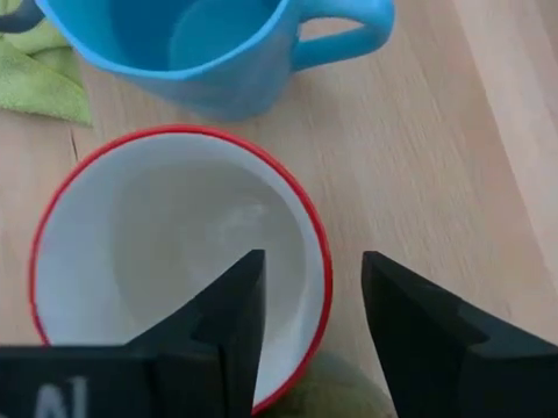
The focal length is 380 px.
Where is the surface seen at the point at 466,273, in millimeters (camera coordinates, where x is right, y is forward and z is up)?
(170, 340, -58)

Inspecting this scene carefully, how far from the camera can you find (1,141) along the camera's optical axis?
366 mm

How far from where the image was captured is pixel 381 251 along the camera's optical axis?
34.5 centimetres

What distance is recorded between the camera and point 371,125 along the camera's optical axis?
34.5cm

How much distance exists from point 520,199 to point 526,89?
3.89 inches

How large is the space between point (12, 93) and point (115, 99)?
0.09 metres

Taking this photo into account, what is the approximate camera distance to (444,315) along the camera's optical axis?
0.07 metres

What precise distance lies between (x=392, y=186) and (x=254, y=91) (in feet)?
0.73

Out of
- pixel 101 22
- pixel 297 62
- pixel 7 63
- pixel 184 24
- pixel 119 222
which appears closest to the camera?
pixel 119 222

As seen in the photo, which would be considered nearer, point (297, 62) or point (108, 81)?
point (297, 62)

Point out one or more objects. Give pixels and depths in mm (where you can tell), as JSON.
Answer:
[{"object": "light blue mug", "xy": [199, 47], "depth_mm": 198}, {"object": "white mug", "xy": [176, 251]}]

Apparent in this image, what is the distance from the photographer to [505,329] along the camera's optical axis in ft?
0.22

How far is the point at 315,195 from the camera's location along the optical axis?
34.9cm

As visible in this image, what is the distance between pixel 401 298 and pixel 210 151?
6.6cm

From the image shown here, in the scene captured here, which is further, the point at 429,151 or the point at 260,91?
the point at 429,151

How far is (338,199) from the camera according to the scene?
347mm

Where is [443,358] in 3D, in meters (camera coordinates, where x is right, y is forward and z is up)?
(0.028, 0.065, -0.026)

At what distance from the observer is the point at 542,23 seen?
336 mm
